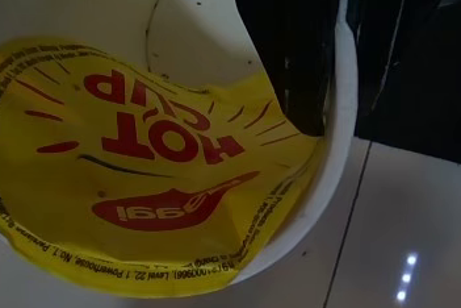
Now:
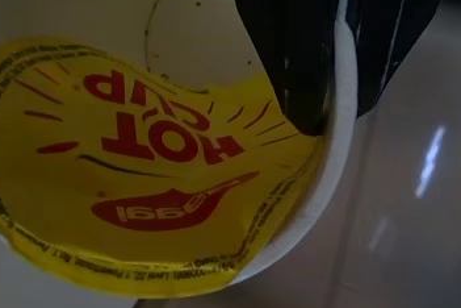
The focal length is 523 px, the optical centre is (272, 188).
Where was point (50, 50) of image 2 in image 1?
on the gripper
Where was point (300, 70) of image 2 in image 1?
on the gripper
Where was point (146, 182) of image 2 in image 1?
on the gripper
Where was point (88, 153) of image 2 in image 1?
on the gripper
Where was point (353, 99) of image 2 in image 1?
on the gripper
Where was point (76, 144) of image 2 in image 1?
on the gripper
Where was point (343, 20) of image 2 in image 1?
on the gripper
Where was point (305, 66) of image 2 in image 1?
on the gripper
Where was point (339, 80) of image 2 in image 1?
on the gripper
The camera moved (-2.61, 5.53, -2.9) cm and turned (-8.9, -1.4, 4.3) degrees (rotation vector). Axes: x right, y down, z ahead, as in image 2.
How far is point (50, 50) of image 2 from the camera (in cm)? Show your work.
Match in image 1: it moves with the camera, so can't triangulate
Estimated depth ≈ 13.2 cm
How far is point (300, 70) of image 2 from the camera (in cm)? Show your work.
Match in image 1: it moves with the camera, so can't triangulate
Estimated depth ≈ 7.5 cm
